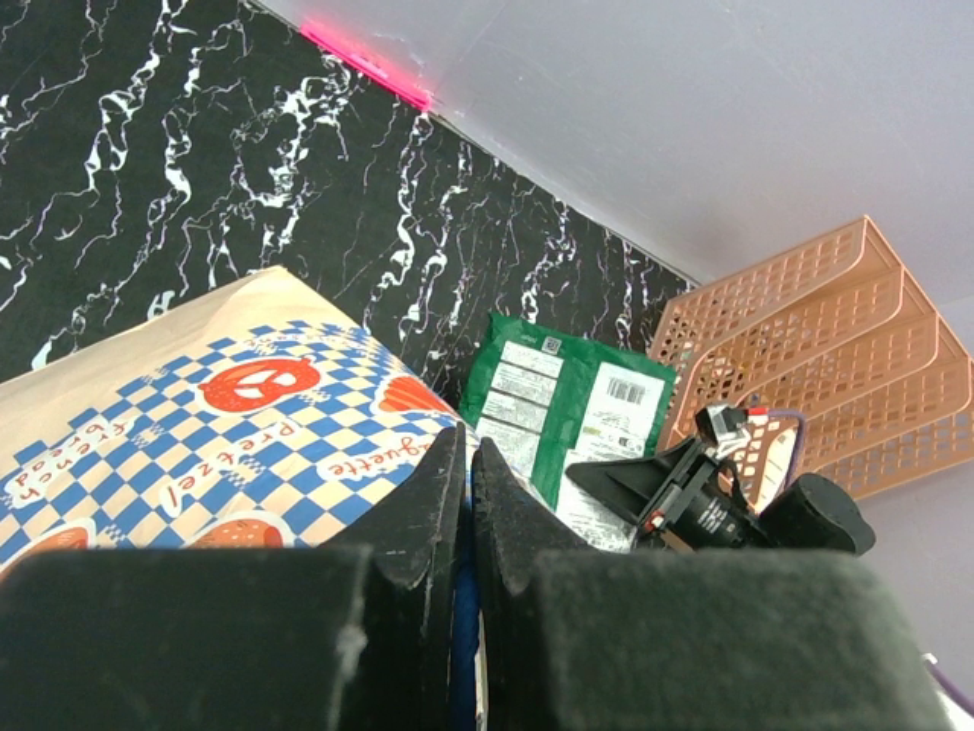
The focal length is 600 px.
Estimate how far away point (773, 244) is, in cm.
85.2
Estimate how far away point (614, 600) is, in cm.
3.1
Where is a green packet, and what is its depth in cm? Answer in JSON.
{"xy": [559, 399], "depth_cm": 57.3}
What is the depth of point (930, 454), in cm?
75.0
